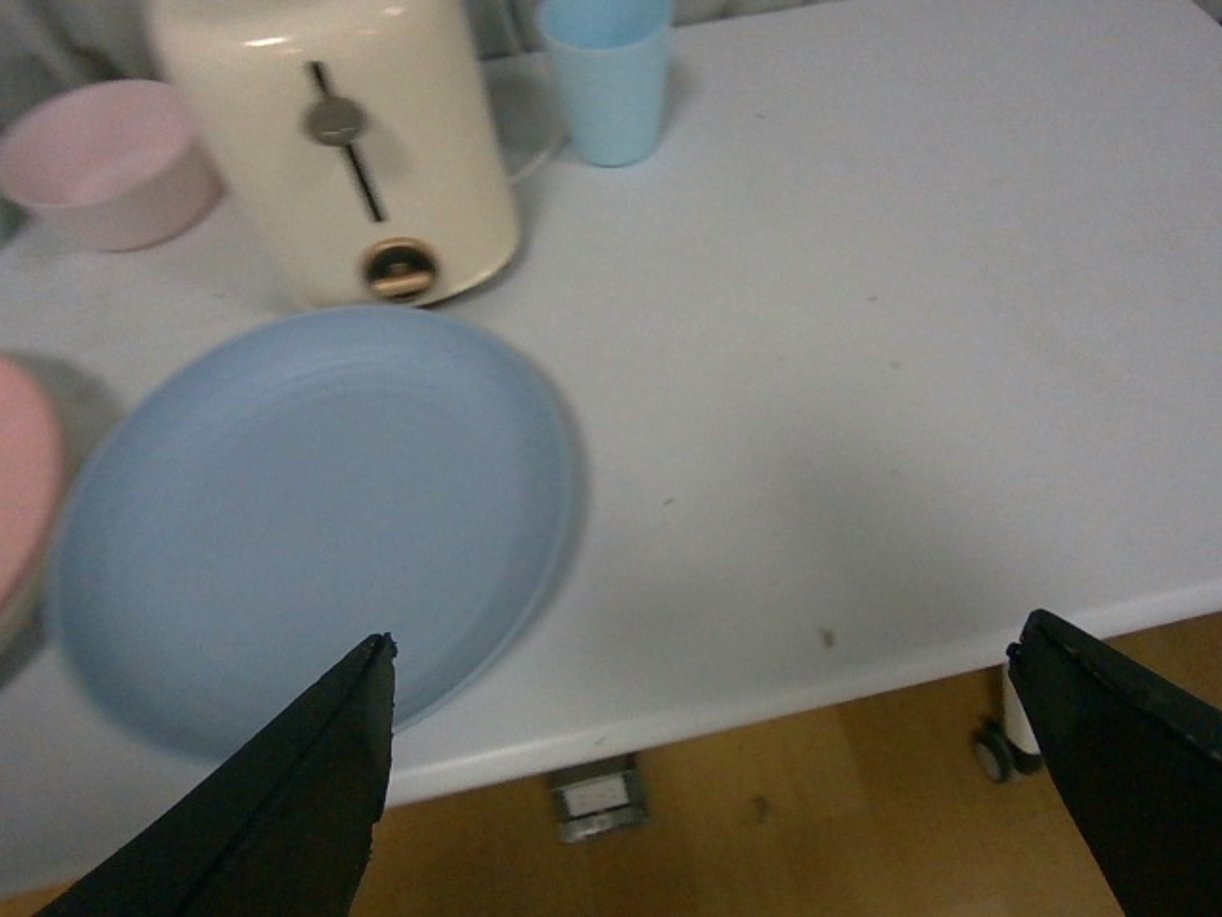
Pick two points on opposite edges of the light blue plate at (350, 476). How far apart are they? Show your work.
Physical span ≈ 22.9 cm
Opposite edges: (50, 572), (573, 483)
Apparent span = sqrt((573 - 50)^2 + (572 - 483)^2) = 531 px
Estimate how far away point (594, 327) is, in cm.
41.3
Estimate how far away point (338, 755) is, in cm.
8.2
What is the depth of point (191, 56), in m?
0.30
